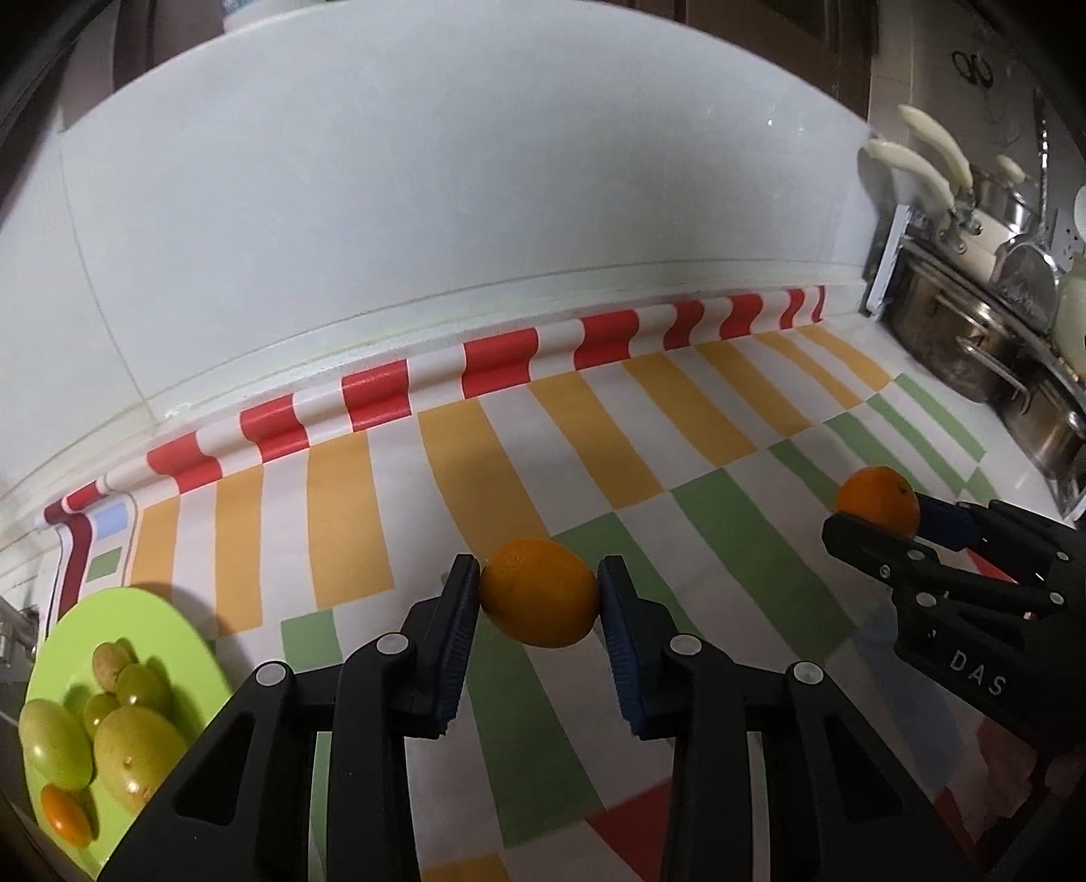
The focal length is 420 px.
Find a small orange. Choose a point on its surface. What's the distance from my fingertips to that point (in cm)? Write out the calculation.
Where the fingertips would meet: at (537, 570), depth: about 13.1 cm
Small orange: at (537, 589), depth: about 10.4 cm
Ahead = object depth - fingertip depth = 10.4 - 13.1 = -2.7 cm
Right of the fingertips: about 0.0 cm
Down from the fingertips: about -0.2 cm
Distance = sqrt(ahead^2 + right^2 + down^2) = sqrt((-2.7)^2 + 0.0^2 + (-0.2)^2) = 2.7 cm
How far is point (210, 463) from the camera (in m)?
0.195
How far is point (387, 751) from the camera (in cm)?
4.8
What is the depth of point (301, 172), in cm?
13.9
